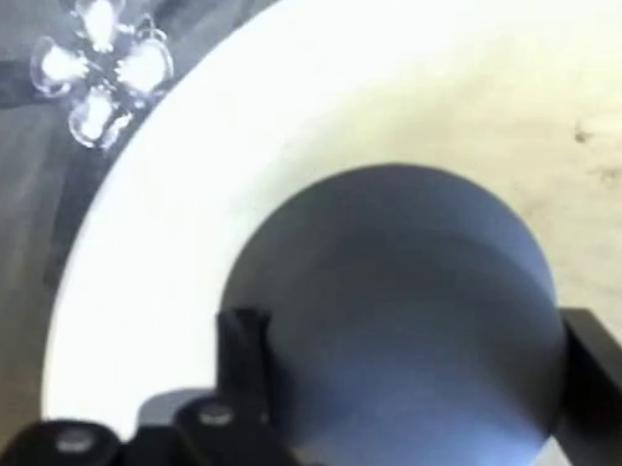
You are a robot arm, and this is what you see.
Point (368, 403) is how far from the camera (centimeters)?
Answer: Roughly 14.9 cm.
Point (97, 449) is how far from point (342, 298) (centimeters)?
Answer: Around 5.4 cm, point to point.
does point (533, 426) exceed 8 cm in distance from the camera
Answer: yes
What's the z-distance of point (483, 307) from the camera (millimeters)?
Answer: Point (483, 307) sits about 152 mm away.
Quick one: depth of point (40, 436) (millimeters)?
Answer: Estimated at 113 mm.
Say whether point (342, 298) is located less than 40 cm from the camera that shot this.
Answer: yes
